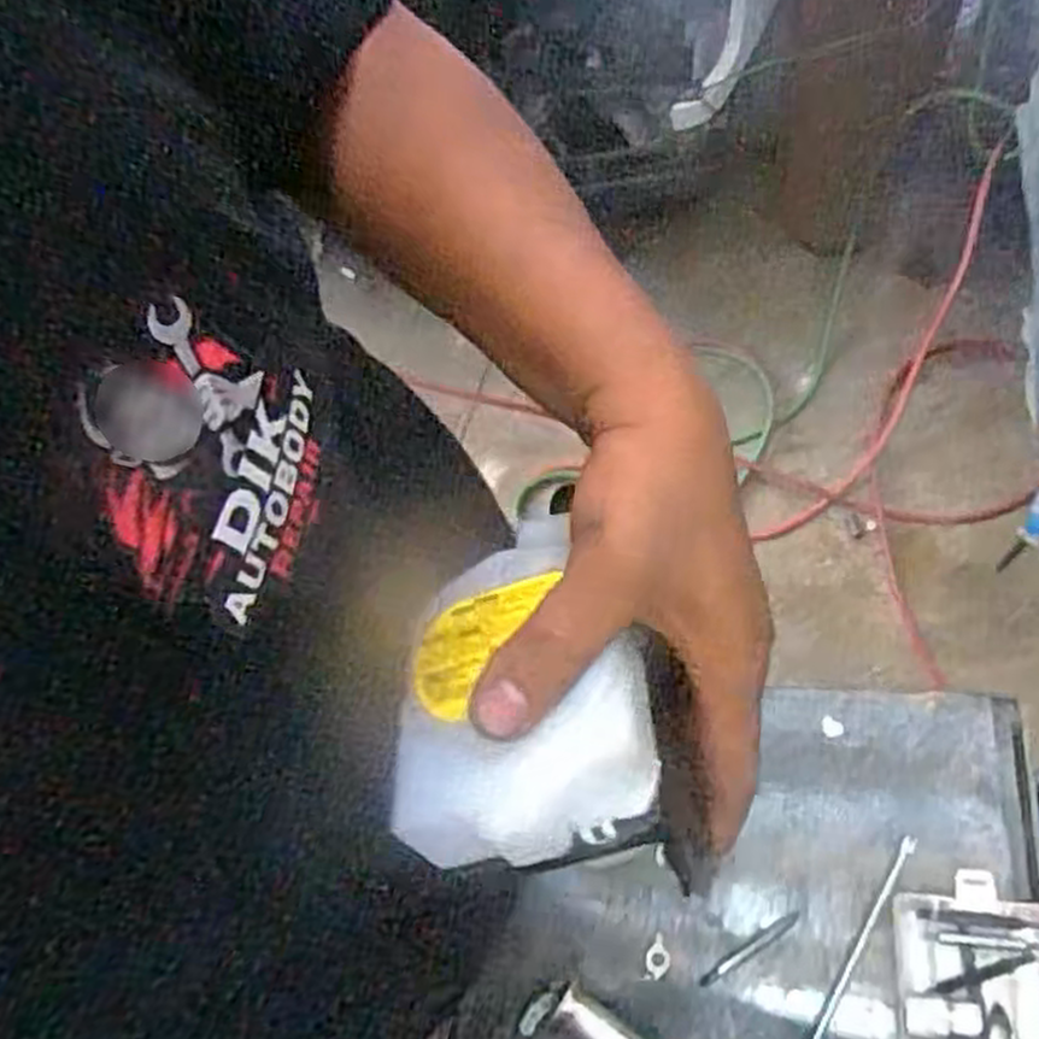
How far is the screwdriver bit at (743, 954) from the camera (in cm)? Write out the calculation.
Opposite edges: (700, 984), (799, 913)
Real size ~ 6.7 cm
Size in pixels = sqrt((799 - 700)**2 + (984 - 913)**2) = 122 px
Focal length ~ 930 px
Depth = focal length * real size / size in pixels = 930 * 6.7 / 122 = 51.1 cm
